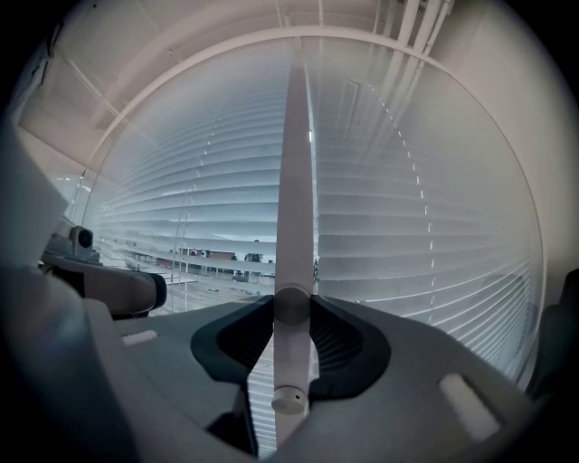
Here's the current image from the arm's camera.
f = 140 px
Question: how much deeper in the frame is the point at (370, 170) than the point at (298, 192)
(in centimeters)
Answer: 3.8 cm

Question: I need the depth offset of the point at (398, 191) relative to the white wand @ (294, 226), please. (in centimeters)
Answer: 3.2 cm

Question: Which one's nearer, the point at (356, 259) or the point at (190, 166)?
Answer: The point at (356, 259)

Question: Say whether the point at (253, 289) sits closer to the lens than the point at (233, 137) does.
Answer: Yes

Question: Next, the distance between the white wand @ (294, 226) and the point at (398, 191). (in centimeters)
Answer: 14.8 cm

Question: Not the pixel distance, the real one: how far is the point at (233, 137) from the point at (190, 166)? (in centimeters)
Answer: 9.2 cm

